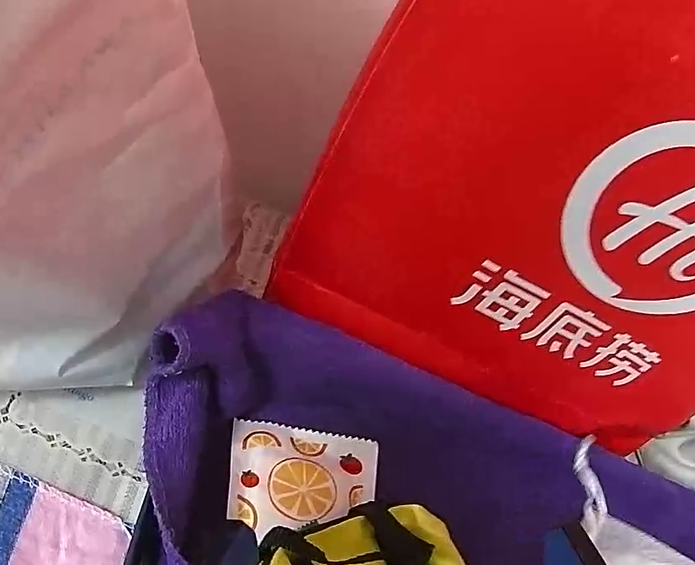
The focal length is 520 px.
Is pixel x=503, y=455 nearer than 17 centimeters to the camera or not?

No

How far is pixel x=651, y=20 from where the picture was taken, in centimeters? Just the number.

11.0

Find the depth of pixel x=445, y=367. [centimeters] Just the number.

22.2

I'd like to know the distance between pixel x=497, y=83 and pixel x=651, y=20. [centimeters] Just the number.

4.9

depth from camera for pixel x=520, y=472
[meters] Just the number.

0.234

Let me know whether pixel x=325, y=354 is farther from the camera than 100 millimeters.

Yes

